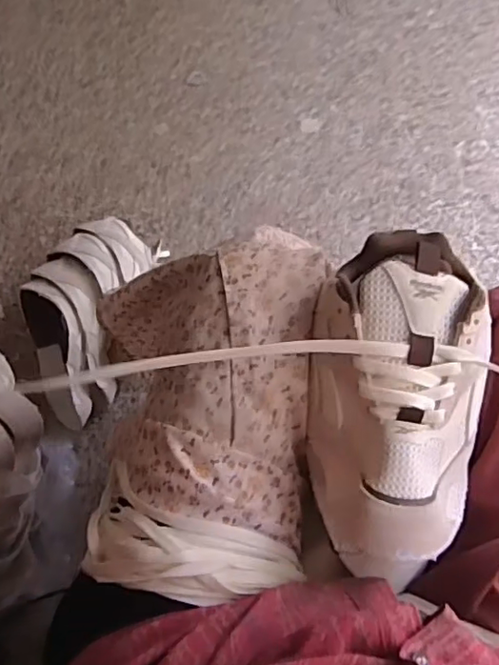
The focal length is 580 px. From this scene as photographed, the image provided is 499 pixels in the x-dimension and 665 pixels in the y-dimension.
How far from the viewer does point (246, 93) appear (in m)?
1.043

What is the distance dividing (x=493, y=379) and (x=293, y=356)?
136mm

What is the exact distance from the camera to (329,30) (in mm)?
1089

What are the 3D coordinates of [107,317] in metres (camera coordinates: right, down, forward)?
(-0.130, -0.010, 0.526)

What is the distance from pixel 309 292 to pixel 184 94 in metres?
0.745

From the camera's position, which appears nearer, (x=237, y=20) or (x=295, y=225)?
(x=295, y=225)

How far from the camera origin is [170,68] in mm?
1063

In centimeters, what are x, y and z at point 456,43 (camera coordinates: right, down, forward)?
(35.6, -49.0, 107.0)

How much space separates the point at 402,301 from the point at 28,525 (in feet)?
1.897

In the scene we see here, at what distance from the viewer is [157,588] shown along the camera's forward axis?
1.162 ft

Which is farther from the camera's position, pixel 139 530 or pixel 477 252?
pixel 477 252

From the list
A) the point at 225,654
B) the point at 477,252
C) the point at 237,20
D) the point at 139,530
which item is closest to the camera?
the point at 225,654

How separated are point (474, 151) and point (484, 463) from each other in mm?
733

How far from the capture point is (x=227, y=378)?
0.391m

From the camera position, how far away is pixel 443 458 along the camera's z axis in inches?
14.33

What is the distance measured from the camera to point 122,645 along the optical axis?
34.4 centimetres

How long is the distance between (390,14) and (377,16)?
0.078 feet

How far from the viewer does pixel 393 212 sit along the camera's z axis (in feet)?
3.067

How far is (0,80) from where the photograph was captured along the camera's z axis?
1059mm

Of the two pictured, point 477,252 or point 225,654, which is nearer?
point 225,654

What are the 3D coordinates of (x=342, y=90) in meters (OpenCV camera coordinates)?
(0.155, -0.401, 1.034)

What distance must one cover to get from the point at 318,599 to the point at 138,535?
0.124 m

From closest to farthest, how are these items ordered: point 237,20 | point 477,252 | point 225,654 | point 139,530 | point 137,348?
point 225,654 → point 139,530 → point 137,348 → point 477,252 → point 237,20
